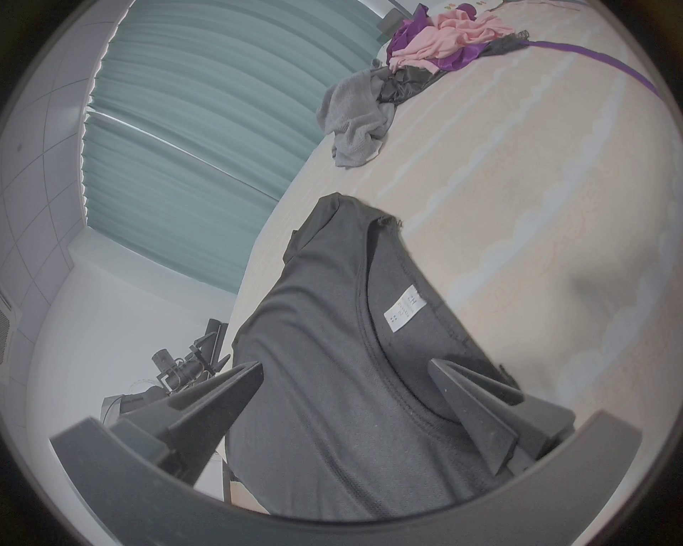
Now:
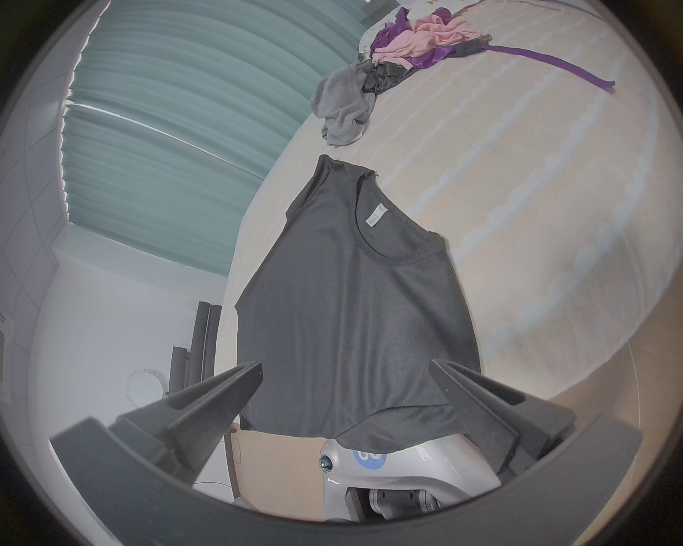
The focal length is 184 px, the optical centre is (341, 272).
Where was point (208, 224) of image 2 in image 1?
[221, 242]
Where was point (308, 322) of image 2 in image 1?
[294, 411]
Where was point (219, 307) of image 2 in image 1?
[226, 328]
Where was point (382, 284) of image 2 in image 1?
[399, 411]
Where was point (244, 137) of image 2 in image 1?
[258, 157]
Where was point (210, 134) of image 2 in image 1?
[224, 153]
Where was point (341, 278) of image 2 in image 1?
[338, 371]
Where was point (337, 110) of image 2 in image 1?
[346, 121]
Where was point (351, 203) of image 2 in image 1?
[360, 251]
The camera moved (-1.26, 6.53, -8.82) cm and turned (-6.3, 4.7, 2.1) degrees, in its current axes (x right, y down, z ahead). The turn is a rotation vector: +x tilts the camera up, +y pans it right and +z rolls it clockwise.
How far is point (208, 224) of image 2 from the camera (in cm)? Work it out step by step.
In image 1: (221, 242)
Lens distortion: too large to triangulate
Depth ~ 175.4 cm
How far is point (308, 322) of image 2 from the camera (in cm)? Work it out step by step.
In image 1: (294, 411)
Lens distortion: too large to triangulate
Depth ~ 28.2 cm
